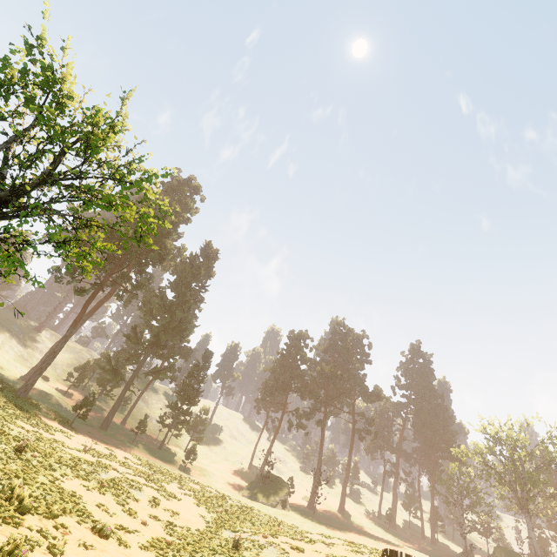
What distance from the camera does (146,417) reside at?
39.3m

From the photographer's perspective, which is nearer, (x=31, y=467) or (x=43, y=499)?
(x=43, y=499)

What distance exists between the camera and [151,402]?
7100cm

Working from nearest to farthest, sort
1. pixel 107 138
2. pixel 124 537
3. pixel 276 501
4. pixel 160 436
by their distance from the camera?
pixel 107 138, pixel 124 537, pixel 276 501, pixel 160 436

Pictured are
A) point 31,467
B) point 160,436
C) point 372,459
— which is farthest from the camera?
point 372,459

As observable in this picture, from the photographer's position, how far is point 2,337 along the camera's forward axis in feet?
161

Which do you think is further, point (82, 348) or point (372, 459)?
point (82, 348)

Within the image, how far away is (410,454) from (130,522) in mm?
72907

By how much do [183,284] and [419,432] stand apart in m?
62.1

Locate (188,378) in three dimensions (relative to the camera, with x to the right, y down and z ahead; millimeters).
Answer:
(-15202, 16817, 47000)

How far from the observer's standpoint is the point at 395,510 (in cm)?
5994

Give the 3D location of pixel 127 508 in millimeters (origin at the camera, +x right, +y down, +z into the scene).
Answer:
(-8031, 12243, 14812)

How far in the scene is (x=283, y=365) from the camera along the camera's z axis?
2219 inches

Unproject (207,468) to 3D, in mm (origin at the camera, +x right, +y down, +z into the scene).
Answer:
(-12185, 32668, 47844)

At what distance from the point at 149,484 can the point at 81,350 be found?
70.4 m

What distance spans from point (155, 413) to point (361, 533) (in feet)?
160

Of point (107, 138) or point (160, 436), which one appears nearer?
point (107, 138)

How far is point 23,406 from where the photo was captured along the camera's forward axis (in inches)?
931

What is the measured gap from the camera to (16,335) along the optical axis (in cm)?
5412

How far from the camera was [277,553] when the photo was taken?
48.7 ft

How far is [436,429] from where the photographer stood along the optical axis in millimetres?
63375

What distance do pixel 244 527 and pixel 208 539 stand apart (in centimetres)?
582

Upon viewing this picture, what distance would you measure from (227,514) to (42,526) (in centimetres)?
1698
